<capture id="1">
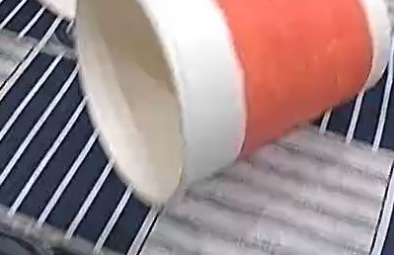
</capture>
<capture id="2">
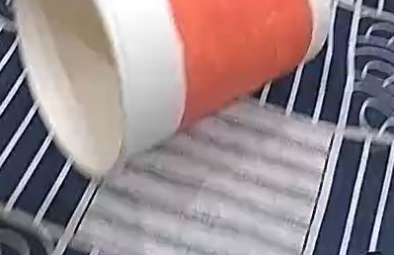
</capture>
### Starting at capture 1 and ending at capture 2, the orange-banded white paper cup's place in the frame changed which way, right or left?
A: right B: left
B

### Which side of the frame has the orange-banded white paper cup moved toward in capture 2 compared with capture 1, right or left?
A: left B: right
A

